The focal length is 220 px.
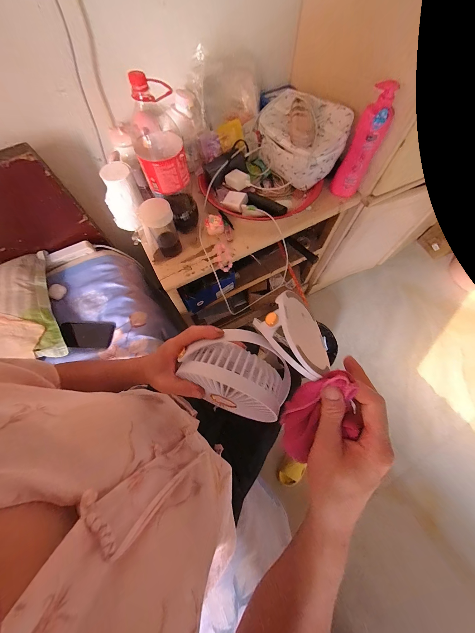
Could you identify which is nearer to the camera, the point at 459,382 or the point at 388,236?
the point at 388,236

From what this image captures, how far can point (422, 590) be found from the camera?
38.94 inches

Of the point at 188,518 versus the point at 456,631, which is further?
the point at 456,631

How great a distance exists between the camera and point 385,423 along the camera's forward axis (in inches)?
7.75

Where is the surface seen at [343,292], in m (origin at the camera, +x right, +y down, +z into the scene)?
(0.762, -0.171, 1.553)

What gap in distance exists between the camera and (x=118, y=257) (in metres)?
0.763

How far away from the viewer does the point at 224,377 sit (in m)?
0.240

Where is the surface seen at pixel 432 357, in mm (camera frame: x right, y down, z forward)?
(1067, 222, 1178)

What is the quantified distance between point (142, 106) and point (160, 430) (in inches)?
29.24

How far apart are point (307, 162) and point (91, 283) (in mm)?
747

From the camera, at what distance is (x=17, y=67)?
1.533 ft

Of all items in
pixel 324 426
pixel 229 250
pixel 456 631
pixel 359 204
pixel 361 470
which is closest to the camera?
pixel 361 470

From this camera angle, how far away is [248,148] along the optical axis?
26.05 inches

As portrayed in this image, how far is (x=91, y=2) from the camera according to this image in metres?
0.468

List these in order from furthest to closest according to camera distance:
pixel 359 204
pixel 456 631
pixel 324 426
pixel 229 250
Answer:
pixel 456 631 > pixel 359 204 > pixel 229 250 > pixel 324 426

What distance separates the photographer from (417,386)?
107.4cm

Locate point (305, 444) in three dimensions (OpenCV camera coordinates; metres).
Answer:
(0.072, 0.137, 0.231)

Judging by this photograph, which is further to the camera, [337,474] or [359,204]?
[359,204]

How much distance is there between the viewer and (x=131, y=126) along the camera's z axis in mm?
579

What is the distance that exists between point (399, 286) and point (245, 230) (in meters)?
1.248

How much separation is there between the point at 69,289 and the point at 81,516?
28.17 inches

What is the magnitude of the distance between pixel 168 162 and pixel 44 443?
0.501 m

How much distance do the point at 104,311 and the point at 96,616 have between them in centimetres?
66.7
